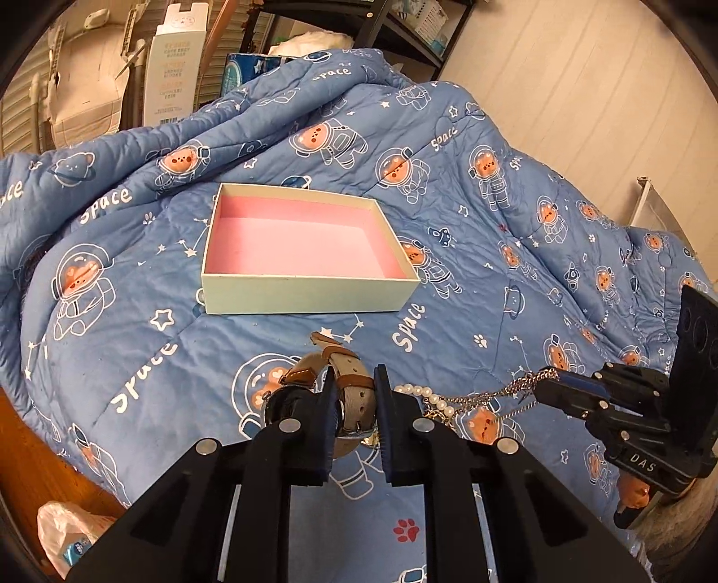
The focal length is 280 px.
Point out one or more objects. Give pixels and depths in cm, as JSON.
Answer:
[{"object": "blue quilt", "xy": [494, 189], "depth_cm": 47.3}, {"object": "open pink-lined box", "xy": [310, 294], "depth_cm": 23.3}, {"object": "wristwatch", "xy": [358, 398], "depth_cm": 10.3}]

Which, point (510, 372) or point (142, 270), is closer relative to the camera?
point (142, 270)

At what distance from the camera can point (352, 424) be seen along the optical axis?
0.101 meters

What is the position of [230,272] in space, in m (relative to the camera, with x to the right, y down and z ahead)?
(-0.128, -0.029, 0.253)

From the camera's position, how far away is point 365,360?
24.3 centimetres

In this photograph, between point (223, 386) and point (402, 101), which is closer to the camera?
point (223, 386)

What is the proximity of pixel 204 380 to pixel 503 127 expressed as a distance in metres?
1.475

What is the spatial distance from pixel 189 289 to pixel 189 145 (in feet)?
0.717

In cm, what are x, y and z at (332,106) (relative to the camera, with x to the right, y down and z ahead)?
(-4.6, -35.2, 40.3)

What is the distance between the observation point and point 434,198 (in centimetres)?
45.6

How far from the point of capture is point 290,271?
0.924ft

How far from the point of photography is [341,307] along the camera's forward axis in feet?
0.852

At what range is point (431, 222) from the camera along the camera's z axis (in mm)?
459

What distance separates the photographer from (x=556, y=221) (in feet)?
1.560

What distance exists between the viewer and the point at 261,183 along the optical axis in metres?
0.368

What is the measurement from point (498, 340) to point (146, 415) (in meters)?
0.392

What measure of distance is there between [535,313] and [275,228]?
1.356 ft
